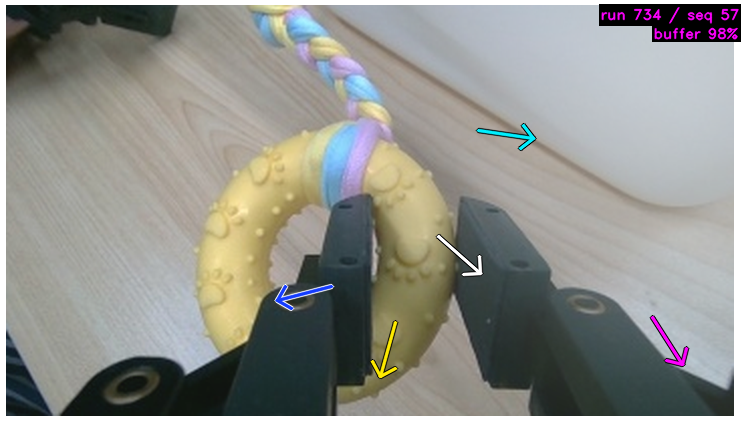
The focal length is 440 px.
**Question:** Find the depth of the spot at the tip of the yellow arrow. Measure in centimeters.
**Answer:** roughly 9.2 cm

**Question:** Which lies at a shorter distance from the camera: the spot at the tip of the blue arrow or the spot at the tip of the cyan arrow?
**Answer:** the spot at the tip of the blue arrow

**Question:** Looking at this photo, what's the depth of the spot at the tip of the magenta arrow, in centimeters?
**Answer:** roughly 16.6 cm

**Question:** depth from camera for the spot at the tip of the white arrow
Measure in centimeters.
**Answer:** roughly 8.4 cm

